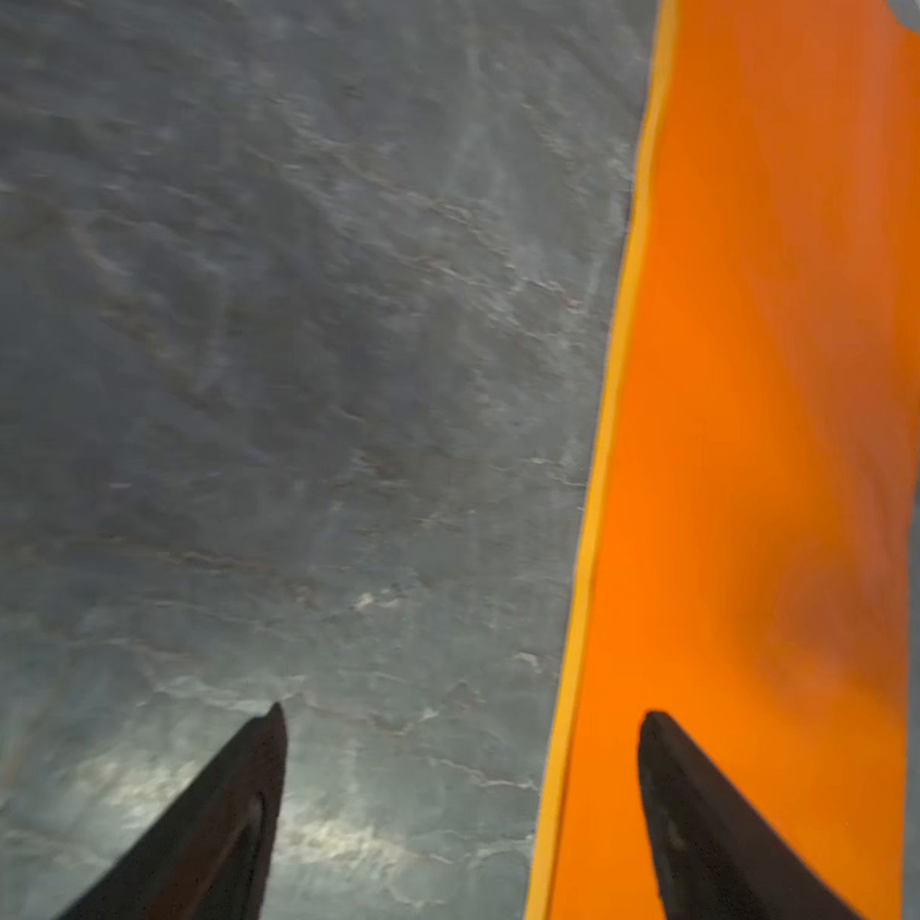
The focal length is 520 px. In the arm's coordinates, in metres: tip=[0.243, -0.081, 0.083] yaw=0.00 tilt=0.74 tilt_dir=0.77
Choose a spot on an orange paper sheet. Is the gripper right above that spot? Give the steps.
Orange paper sheet: at (769, 129)
Where the gripper would land: (312, 645)
Error right in the picture ~ 0.230 m
Error up in the picture ~ 0.208 m
Picture right, in the arm's axes = (cos(yaw), sin(yaw)) = (cos(0.00), sin(0.00)) = (1.000, 0.000)
Picture up, in the arm's axes = (-sin(yaw), cos(yaw)) = (0.000, 1.000)
Move = error right * picture right + error up * picture up = 0.230 * (1.000, 0.000) + 0.208 * (0.000, 1.000) = (0.230, 0.208) m
Target = tip + move = (0.243, -0.081) + (0.230, 0.208) = (0.473, 0.127) m
Distance to move = sqrt(0.230**2 + 0.208**2) = 0.310 m
Lined up (within 0.02 m)? 0.310 >= 0.02, so no
